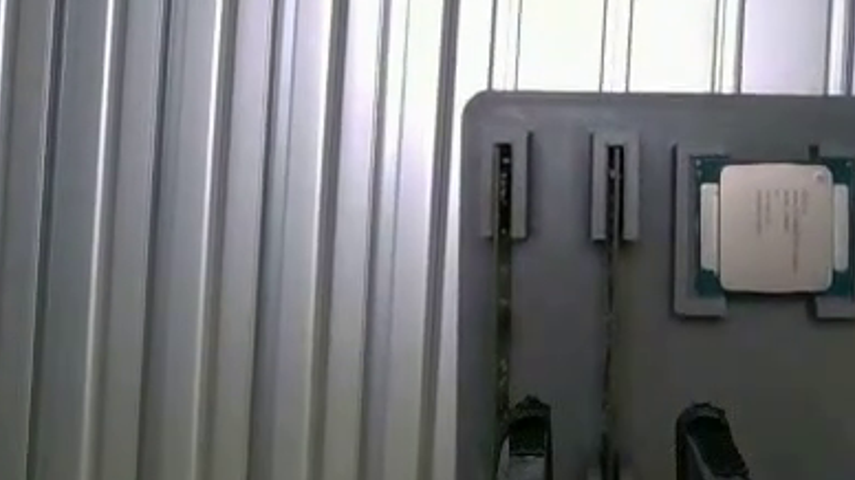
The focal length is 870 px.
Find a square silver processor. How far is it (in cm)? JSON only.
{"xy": [767, 210], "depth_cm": 28.3}
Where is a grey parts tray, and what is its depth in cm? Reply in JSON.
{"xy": [825, 390], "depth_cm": 29.5}
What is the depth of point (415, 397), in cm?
30.7
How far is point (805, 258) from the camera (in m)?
0.283
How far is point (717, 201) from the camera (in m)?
0.286
